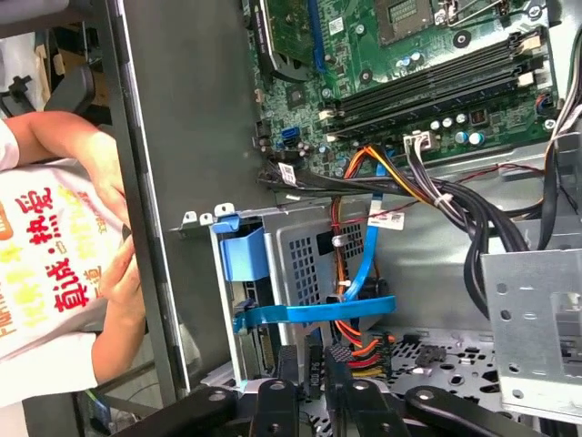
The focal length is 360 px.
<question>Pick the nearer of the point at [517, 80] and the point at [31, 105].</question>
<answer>point at [517, 80]</answer>
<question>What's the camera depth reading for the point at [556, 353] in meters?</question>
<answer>0.123</answer>
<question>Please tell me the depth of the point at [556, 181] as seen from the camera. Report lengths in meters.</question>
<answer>0.176</answer>
